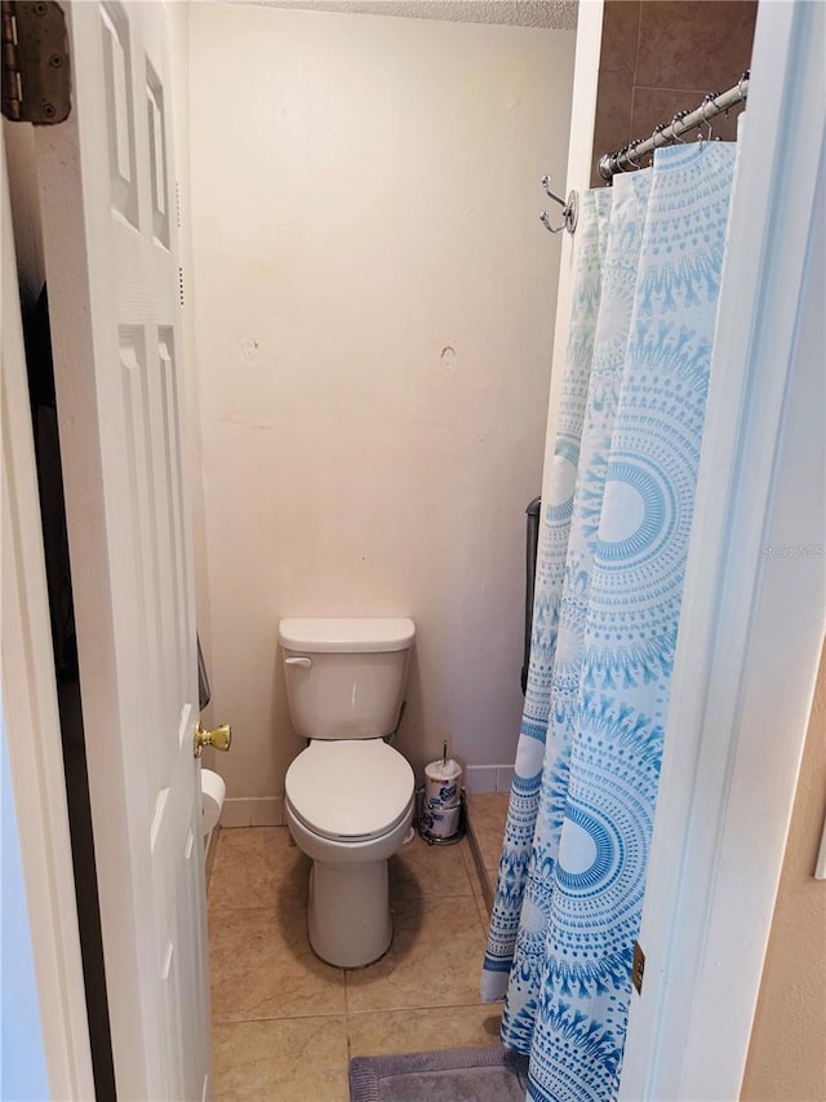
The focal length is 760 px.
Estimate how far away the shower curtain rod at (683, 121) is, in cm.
123.0
